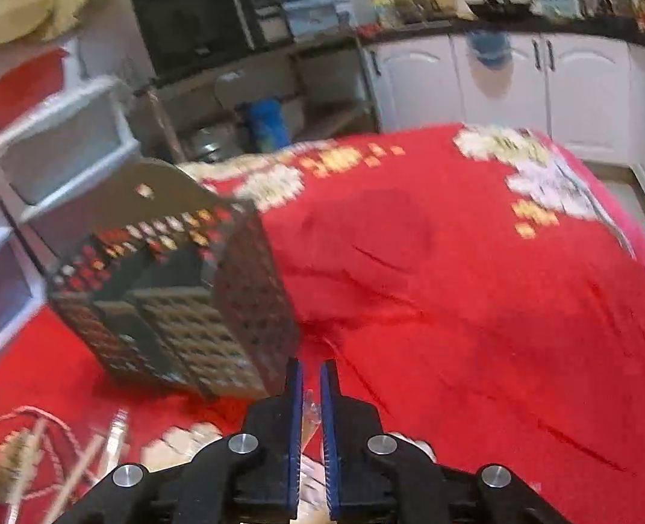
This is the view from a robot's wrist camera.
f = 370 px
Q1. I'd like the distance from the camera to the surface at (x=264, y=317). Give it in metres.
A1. 0.228 m.

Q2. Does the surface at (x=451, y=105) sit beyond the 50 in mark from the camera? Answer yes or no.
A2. Yes.

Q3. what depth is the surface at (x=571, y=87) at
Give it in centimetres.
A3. The surface at (x=571, y=87) sits about 118.6 cm away.

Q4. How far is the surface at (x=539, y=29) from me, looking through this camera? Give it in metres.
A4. I'd estimate 1.110 m.

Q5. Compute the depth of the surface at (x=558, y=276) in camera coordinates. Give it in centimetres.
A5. It's 24.6 cm away.

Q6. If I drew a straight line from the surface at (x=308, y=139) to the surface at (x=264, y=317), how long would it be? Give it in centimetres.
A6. Roughly 119.0 cm in a straight line.

